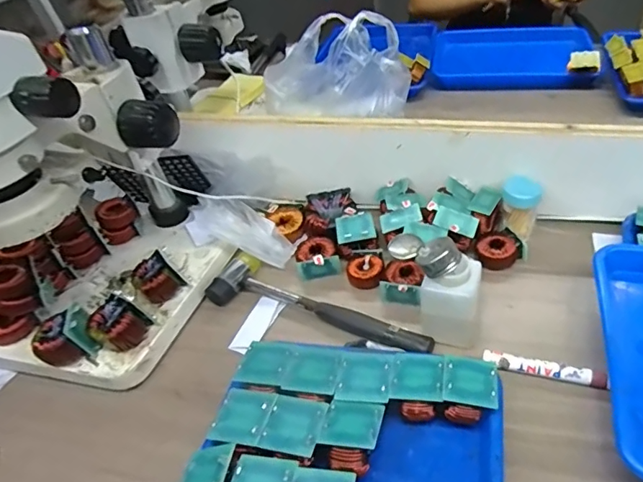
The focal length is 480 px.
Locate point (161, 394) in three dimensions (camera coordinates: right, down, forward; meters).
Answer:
(-0.150, 0.152, 0.521)

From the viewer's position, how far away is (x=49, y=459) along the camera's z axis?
0.498m

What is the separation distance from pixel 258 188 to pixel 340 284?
0.621 ft

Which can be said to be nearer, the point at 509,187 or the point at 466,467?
the point at 466,467

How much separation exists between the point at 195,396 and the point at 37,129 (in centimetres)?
27.4

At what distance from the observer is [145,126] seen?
54.0 cm

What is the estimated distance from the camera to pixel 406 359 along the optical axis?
431 millimetres

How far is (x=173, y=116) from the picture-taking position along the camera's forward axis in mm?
566

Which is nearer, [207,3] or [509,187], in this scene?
[509,187]

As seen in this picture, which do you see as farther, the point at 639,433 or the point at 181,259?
the point at 181,259

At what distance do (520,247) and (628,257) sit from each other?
121 mm

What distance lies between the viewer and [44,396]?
554 millimetres

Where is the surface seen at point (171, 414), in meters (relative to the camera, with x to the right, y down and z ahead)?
(-0.136, 0.166, 0.502)

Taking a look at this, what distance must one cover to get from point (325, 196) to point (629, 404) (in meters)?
0.432

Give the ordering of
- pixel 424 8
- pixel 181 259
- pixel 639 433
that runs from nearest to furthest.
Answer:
pixel 639 433 < pixel 181 259 < pixel 424 8

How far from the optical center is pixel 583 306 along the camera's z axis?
1.635 ft

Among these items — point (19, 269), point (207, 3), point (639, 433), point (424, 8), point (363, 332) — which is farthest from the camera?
point (424, 8)

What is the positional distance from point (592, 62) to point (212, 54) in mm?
666

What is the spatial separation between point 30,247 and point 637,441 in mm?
628

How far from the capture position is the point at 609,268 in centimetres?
45.7

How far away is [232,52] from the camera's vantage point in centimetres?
110.8

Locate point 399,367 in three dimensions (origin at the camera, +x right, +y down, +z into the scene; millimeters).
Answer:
(72, 112, 426)

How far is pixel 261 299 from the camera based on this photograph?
58.7cm
